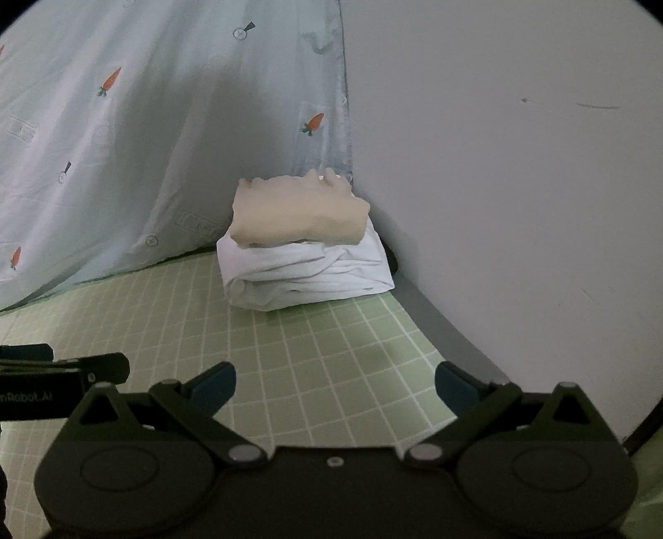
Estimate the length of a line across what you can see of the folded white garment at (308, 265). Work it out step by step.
Real span ≈ 22.4 cm
Edges: (221, 275), (386, 257)
Span in the image = √((386 - 221)² + (275 - 257)²) = 166 px
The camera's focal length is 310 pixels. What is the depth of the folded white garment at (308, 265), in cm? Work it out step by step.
Depth = focal length × real span / span in the image = 310 × 22.4 / 166 = 41.8 cm
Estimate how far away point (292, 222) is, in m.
0.383
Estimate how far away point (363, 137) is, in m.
0.520
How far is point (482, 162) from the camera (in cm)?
26.0
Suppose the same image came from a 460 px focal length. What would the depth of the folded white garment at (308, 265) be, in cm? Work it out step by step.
Depth = focal length × real span / span in the image = 460 × 22.4 / 166 = 62.1 cm
